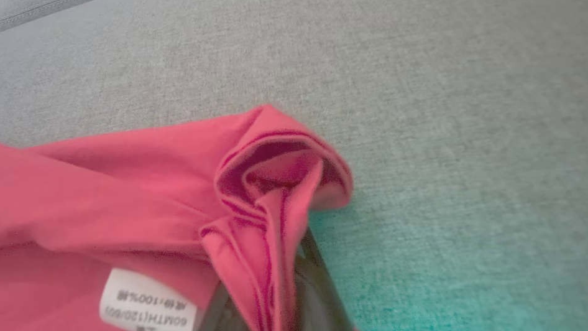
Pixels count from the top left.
Measured from the camera, point [478, 223] sits behind point [307, 265] by 0.020 metres.
Checking the red garment at [61, 208] against point [119, 27], the farther from the camera turns out to be point [119, 27].
Looking at point [435, 2] and point [40, 329], the camera sits closer to point [40, 329].
The range from the camera to point [257, 222] is 0.080 metres.
The segment joining point [435, 2] and the red garment at [61, 208] has a length of 0.185 metres.
The z-distance from the camera to point [389, 7] is 0.164 metres.
